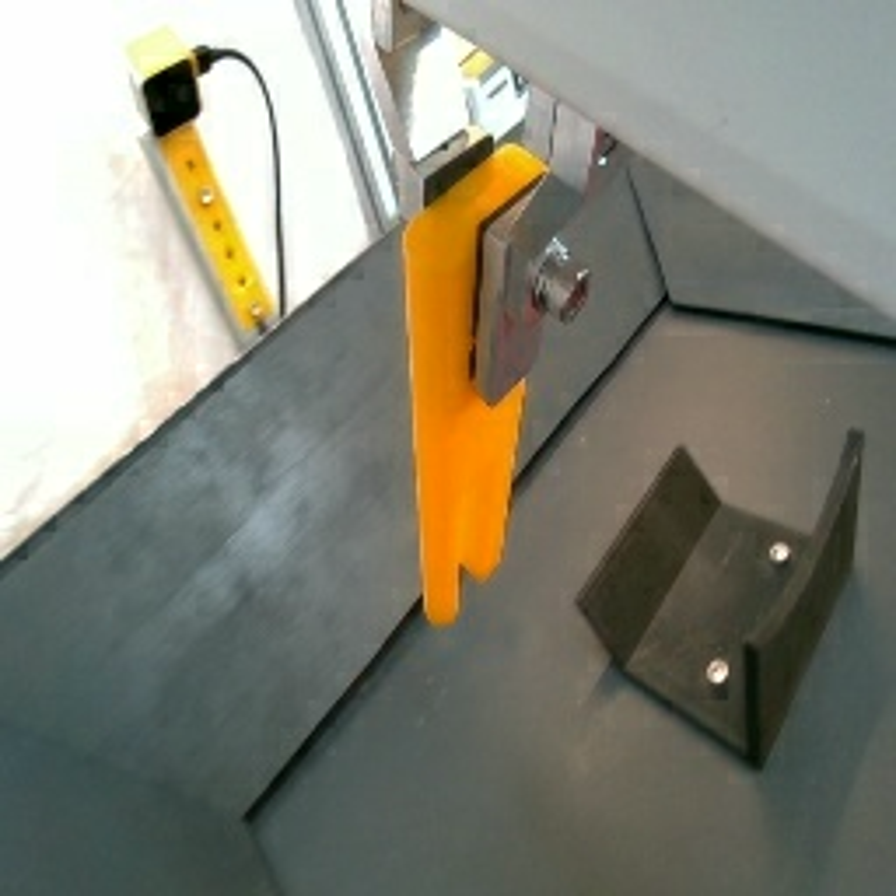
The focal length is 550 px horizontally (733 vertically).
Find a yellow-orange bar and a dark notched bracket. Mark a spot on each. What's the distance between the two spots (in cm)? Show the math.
Yellow-orange bar: at (463, 449), depth ~ 16.8 cm
Dark notched bracket: at (719, 610), depth ~ 32.3 cm
Offset in the image plane ~ 17.4 cm
Depth offset = 32.3 - 16.8 = 15.5 cm
Straight-line distance = sqrt(offset in the image plane**2 + depth offset**2) = sqrt(17.4**2 + 15.5**2) = 23.3 cm
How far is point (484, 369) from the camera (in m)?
0.137
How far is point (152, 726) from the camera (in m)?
0.356
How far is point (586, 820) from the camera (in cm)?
28.6
